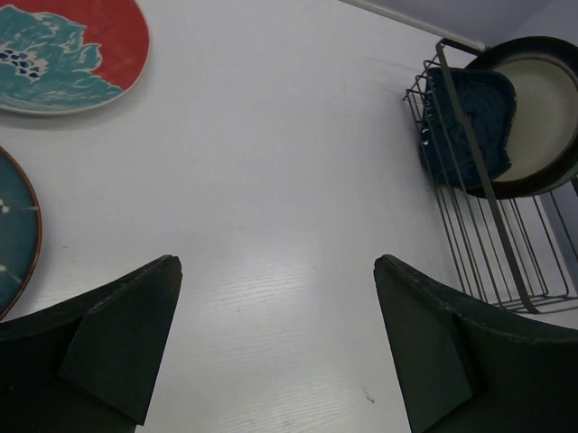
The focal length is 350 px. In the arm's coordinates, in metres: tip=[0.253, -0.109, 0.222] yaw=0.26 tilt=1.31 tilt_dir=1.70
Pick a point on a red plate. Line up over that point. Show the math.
Red plate: pixel (63, 45)
Going straight down, the gripper lands at: (183, 318)
Gap right in the picture ≈ -0.151 m
Gap up in the picture ≈ 0.260 m
Picture right, in the arm's axes = (cos(yaw), sin(yaw)) = (cos(0.26), sin(0.26)) = (0.966, 0.257)
Picture up, in the arm's axes = (-sin(yaw), cos(yaw)) = (-0.257, 0.966)
Move = gap right × picture right + gap up × picture up = -0.151 × (0.966, 0.257) + 0.260 × (-0.257, 0.966) = (-0.213, 0.212) m
Goal = tip + move = (0.253, -0.109) + (-0.213, 0.212) = (0.040, 0.103) m
Distance to move = √((-0.213)² + 0.212²) = 0.301 m
Lined up already (within 0.02 m)? 0.301 ≥ 0.02, so no
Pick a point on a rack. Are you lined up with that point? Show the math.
Rack: pixel (492, 203)
Going straight down, the gripper lands at: (183, 318)
Gap right in the picture ≈ 0.345 m
Gap up in the picture ≈ 0.146 m
Picture right, in the arm's axes = (cos(yaw), sin(yaw)) = (cos(0.26), sin(0.26)) = (0.966, 0.257)
Picture up, in the arm's axes = (-sin(yaw), cos(yaw)) = (-0.257, 0.966)
Move = gap right × picture right + gap up × picture up = 0.345 × (0.966, 0.257) + 0.146 × (-0.257, 0.966) = (0.296, 0.230) m
Goal = tip + move = (0.253, -0.109) + (0.296, 0.230) = (0.549, 0.121) m
Distance to move = √(0.296² + 0.230²) = 0.375 m
Lined up (within 0.02 m)? 0.375 ≥ 0.02, so no
